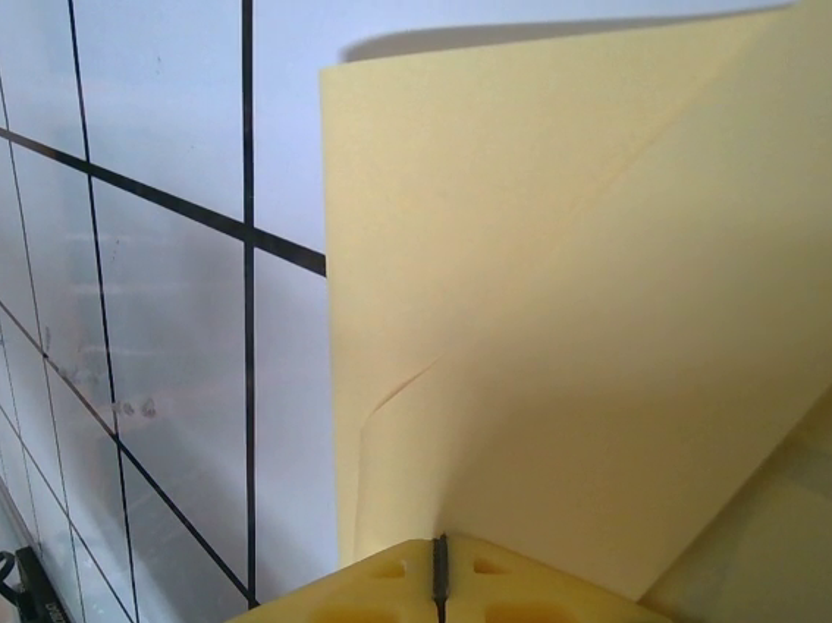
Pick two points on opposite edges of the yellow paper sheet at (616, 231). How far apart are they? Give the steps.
Physical size ~ 6.4 cm
Edges: (611, 36), (628, 594)
Apparent size = sqrt((628 - 611)**2 + (594 - 36)**2) = 558 px
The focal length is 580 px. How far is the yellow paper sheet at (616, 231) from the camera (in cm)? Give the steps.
Distance from the camera = focal length * physical size / apparent size = 580 * 6.4 / 558 = 6.7 cm
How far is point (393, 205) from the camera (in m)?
0.088
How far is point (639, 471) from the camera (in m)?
0.068
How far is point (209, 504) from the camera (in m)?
0.167
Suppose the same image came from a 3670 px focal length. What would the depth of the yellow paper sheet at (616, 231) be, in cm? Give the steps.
Distance from the camera = focal length * physical size / apparent size = 3670 * 6.4 / 558 = 42.1 cm
